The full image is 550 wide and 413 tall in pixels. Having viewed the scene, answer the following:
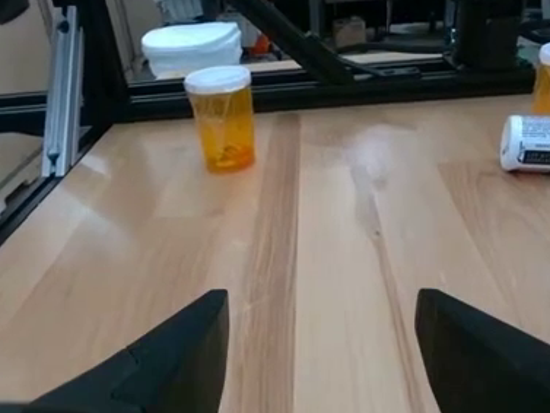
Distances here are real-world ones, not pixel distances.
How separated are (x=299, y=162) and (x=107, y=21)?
227 millimetres

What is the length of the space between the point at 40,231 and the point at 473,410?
28.9cm

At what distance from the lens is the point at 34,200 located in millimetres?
341

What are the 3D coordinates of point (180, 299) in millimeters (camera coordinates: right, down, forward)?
(-46, 46, 231)

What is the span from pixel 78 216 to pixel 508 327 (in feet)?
0.95

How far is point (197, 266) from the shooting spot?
0.831ft

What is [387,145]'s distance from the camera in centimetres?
36.2

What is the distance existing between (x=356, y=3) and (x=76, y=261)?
3.99m

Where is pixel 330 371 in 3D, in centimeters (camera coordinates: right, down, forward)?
(2.2, 6.5, 18.4)

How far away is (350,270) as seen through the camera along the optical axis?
0.24 m

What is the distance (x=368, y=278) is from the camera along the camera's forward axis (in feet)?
0.76

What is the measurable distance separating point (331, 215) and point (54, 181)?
0.723 feet

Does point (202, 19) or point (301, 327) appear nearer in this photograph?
point (301, 327)

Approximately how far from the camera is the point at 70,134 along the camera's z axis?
0.39 metres

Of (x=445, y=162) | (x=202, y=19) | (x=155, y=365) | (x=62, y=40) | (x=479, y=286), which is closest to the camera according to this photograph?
(x=155, y=365)

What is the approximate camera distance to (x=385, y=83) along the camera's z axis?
17.00 inches

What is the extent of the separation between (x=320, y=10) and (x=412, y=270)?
3.70m

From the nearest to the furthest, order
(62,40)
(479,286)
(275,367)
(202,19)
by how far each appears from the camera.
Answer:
(275,367) → (479,286) → (62,40) → (202,19)

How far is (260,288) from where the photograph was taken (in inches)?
9.15

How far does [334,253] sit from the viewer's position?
250 millimetres

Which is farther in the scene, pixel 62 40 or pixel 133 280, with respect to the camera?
pixel 62 40

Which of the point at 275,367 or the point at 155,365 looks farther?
the point at 275,367

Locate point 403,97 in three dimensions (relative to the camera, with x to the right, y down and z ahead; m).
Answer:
(0.117, -0.099, 0.435)
